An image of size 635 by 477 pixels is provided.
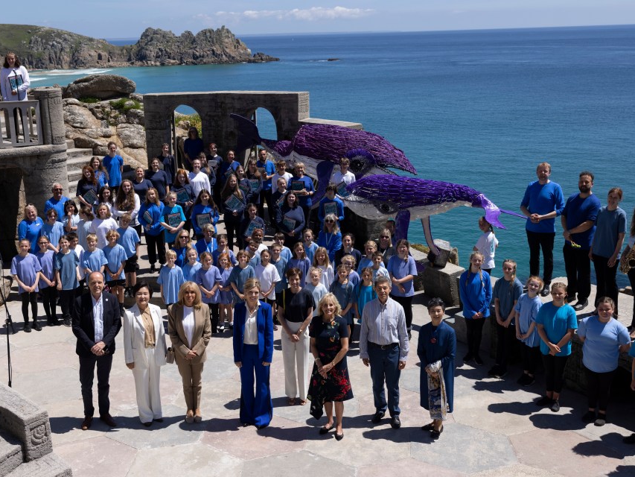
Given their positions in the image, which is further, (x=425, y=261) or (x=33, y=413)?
(x=425, y=261)

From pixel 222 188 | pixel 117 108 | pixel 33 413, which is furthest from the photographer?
pixel 117 108

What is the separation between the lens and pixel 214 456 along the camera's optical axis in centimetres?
713

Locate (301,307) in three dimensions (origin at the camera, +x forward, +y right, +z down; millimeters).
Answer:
(7924, -169, 743)

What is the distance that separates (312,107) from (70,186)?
49.6m

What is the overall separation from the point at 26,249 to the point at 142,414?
402 centimetres

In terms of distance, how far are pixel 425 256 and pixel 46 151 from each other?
280 inches

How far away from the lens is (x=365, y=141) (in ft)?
44.1

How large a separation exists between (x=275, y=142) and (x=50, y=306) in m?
5.46

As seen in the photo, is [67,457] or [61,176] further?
[61,176]

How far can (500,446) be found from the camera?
7422mm

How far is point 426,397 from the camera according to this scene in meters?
7.56

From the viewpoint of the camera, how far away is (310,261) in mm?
10266

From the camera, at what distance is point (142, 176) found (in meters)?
12.3

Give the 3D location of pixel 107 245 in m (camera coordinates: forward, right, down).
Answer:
(10.55, -3.03, 0.10)

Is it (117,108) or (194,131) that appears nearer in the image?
(194,131)

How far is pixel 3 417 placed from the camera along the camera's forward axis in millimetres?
6844

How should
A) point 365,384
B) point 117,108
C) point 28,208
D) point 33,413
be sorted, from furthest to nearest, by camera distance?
point 117,108 > point 28,208 > point 365,384 > point 33,413

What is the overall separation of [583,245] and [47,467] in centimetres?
701

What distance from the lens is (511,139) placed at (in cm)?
4846

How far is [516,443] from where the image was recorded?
24.6 ft

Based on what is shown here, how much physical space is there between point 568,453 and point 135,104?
1601 cm

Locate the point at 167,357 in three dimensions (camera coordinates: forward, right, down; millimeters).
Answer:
(7739, -1583, 1256)
